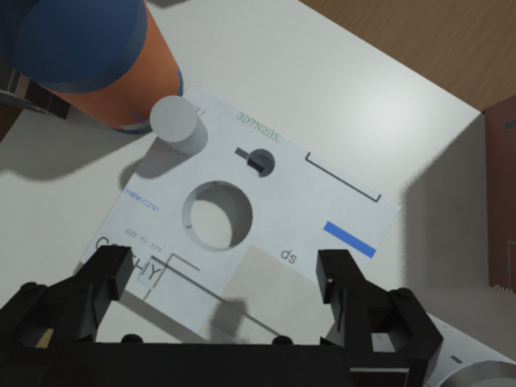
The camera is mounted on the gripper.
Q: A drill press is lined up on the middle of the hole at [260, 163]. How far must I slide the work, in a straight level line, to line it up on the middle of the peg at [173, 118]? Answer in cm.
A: 4.7 cm
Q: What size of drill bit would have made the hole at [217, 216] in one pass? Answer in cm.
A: 4.4 cm
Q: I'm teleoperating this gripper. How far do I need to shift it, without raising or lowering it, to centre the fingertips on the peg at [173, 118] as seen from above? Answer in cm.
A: 7.2 cm
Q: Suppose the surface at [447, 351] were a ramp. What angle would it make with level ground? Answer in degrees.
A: 90°
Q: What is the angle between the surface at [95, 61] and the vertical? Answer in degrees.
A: 34°
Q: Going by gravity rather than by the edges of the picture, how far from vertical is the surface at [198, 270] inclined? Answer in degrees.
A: 90°
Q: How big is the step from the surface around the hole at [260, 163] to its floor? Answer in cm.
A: 2.2 cm
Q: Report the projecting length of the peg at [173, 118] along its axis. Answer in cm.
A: 4.4 cm
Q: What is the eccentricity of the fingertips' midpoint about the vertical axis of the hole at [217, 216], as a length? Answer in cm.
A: 2.1 cm
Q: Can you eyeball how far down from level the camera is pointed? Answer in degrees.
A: 86°
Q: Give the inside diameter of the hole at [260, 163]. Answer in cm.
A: 1.8 cm
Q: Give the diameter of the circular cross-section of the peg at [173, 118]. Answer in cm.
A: 2.4 cm
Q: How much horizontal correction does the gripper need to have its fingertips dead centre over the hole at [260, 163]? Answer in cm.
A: 5.1 cm
